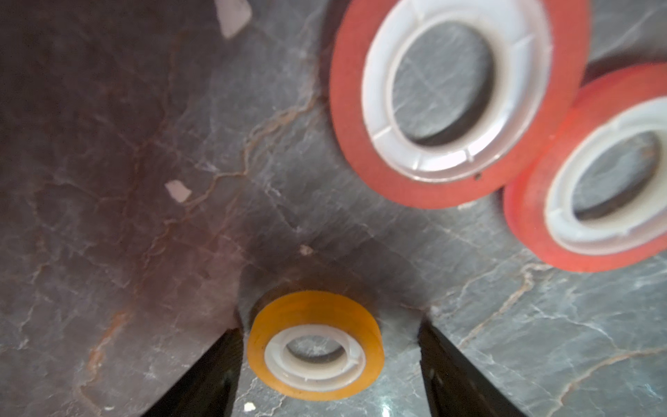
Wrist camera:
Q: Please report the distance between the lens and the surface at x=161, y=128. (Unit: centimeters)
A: The distance from the camera to the surface at x=161, y=128 is 6.5 centimeters.
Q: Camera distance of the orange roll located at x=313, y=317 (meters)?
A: Measured from the camera, the orange roll located at x=313, y=317 is 0.083 meters away.
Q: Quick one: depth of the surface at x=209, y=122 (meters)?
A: Looking through the camera, the surface at x=209, y=122 is about 0.064 meters away.
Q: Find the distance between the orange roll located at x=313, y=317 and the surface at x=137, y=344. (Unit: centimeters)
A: The straight-line distance between the orange roll located at x=313, y=317 and the surface at x=137, y=344 is 8.6 centimeters.
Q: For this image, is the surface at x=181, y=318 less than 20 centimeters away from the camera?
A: yes
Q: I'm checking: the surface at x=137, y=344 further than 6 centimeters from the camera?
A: yes
